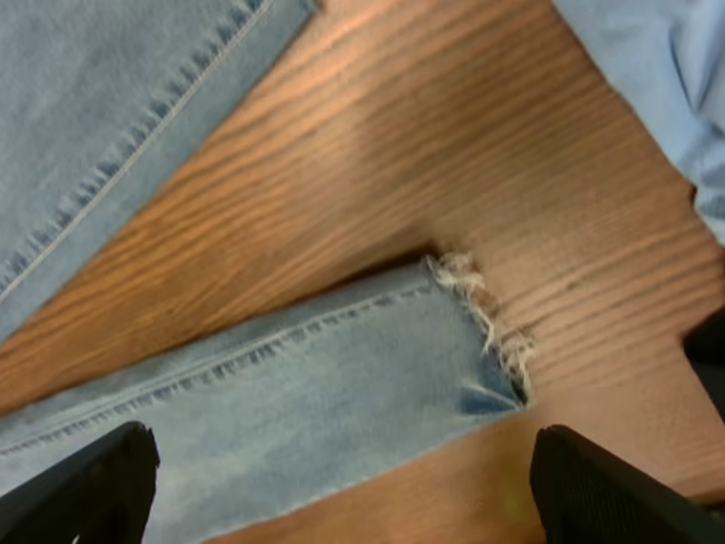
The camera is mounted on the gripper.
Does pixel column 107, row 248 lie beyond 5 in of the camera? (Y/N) Y
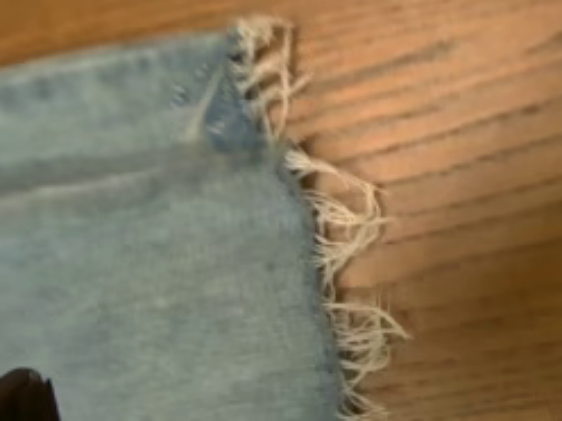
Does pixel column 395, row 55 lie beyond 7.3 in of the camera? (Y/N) Y
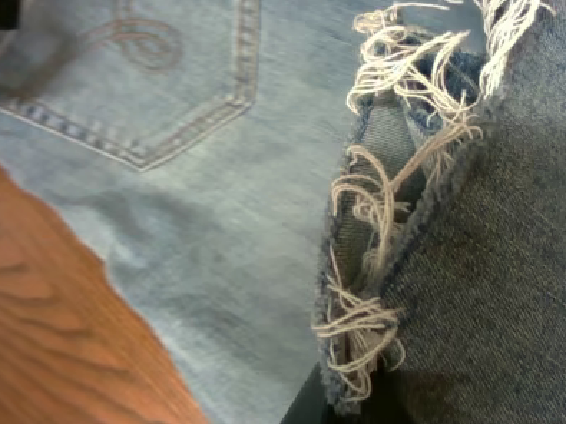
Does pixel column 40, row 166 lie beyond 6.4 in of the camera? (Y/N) Y
